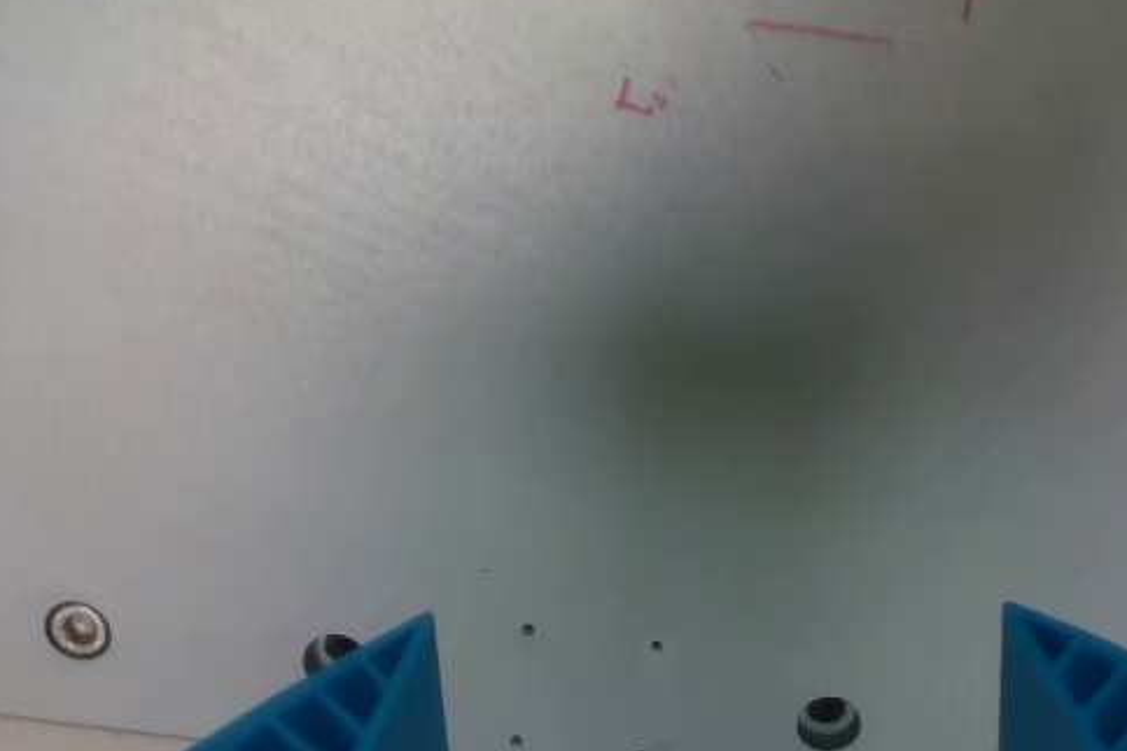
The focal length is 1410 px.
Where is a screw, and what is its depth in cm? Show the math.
Pixel: (78, 630)
Edge pixels: (45, 630), (110, 630)
Span in pixels = 110 - 45 = 65 px
True span ~ 1.8 cm
Distance = focal length * true span / span in pixels = 1410 * 1.8 / 65 = 39.0 cm
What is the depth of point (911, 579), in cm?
39.2
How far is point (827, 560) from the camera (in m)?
0.39
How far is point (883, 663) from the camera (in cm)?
40.2
